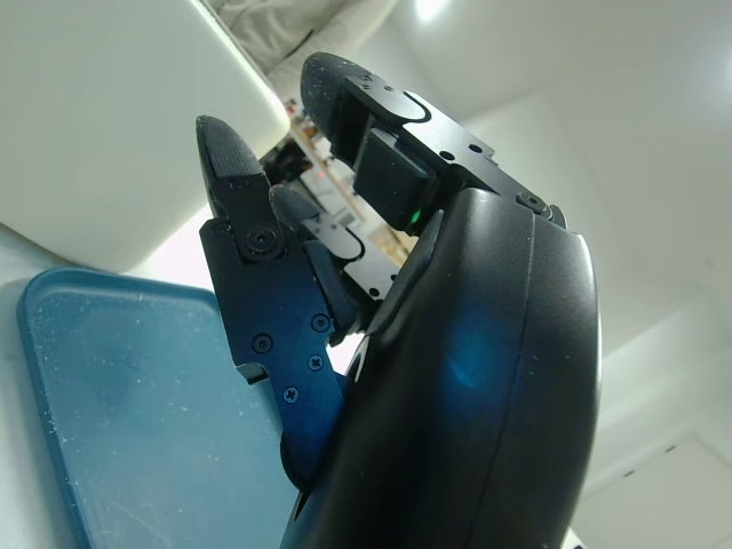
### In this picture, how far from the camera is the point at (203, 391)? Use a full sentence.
The distance from the camera to the point at (203, 391) is 22.9 centimetres.

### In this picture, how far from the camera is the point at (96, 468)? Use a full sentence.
The distance from the camera to the point at (96, 468) is 15.4 centimetres.

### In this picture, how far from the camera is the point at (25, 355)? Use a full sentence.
The distance from the camera to the point at (25, 355) is 15.8 centimetres.

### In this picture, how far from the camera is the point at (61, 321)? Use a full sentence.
The distance from the camera to the point at (61, 321) is 17.9 centimetres.

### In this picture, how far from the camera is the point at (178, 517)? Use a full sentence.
The distance from the camera to the point at (178, 517) is 17.0 centimetres.

